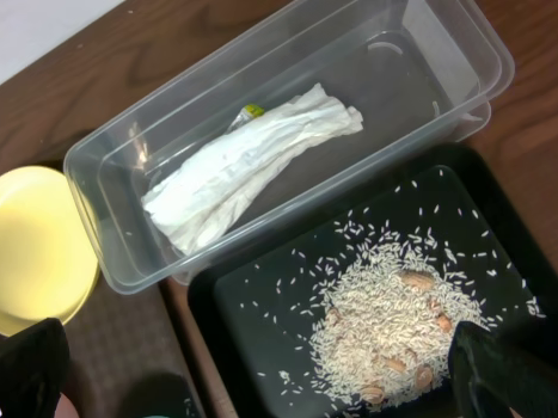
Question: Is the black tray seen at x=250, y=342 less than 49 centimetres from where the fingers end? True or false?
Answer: true

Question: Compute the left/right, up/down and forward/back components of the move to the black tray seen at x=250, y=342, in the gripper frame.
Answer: left 0.4 centimetres, down 19.1 centimetres, forward 21.0 centimetres

